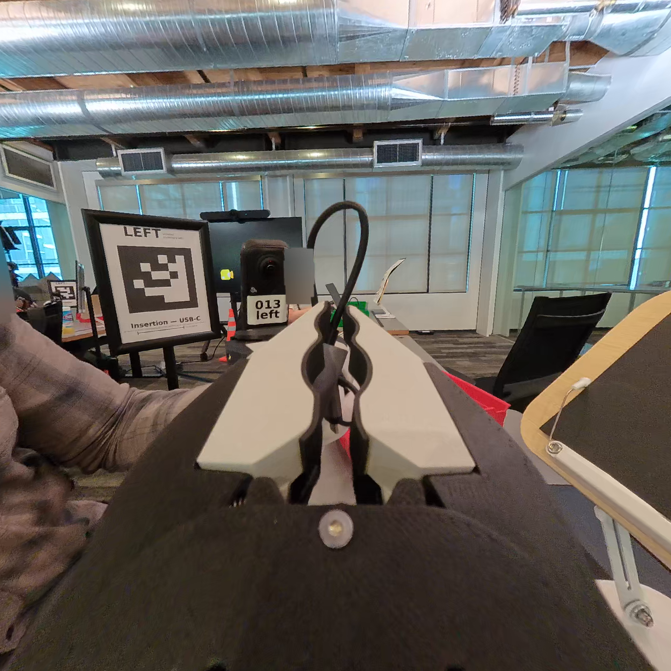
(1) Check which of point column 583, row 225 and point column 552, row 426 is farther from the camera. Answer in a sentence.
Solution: Between point column 552, row 426 and point column 583, row 225, the one that lies farther from the camera is point column 583, row 225.
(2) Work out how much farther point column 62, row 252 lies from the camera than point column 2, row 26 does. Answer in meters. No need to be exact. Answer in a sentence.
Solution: Point column 62, row 252 is more remote from the camera than point column 2, row 26 by 2.8 m.
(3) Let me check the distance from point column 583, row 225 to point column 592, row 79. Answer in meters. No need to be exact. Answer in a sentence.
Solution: The straight-line distance between point column 583, row 225 and point column 592, row 79 is 2.8 m.
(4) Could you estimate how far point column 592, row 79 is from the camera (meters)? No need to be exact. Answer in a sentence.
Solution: The range from the camera to point column 592, row 79 is 2.7 m.
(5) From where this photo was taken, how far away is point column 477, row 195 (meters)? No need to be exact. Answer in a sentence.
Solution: As far as I can tell, point column 477, row 195 is 4.9 m from the camera.
